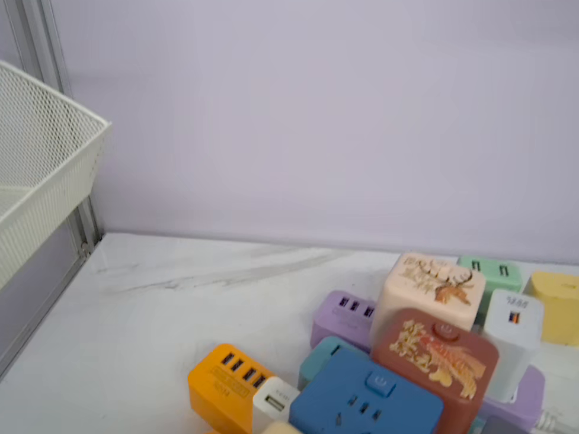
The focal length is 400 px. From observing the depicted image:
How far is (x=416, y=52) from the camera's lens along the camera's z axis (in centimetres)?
42.8

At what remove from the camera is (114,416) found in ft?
0.939

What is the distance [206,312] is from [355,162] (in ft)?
0.752

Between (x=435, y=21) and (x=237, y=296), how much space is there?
0.304 metres

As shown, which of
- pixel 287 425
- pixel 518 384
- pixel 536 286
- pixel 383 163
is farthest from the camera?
pixel 383 163

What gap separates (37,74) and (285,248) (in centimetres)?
33.7

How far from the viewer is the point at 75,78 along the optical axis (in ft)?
1.462

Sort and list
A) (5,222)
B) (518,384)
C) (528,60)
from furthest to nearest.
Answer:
(528,60) > (518,384) > (5,222)

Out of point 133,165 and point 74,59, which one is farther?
point 133,165

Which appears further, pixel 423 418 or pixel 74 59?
pixel 74 59

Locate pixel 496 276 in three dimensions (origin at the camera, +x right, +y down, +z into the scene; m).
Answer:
(0.147, 0.043, 0.328)

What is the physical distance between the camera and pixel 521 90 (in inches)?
17.22

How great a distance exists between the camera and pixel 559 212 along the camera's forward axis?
0.489 meters

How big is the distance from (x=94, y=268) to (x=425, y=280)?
36.1 cm

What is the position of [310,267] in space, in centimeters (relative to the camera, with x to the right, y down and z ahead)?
(2.0, 5.5, 46.3)

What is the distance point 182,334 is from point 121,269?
135mm

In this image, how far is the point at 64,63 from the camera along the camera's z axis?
1.430 feet

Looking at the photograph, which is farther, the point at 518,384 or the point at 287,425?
the point at 518,384

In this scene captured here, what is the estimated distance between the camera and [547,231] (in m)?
0.499

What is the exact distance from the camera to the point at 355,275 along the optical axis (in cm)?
45.2

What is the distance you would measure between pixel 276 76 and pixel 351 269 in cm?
21.1

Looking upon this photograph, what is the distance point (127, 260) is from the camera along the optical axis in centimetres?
46.4

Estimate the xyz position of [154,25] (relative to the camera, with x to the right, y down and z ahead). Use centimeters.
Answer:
(-14.4, -18.8, 42.0)
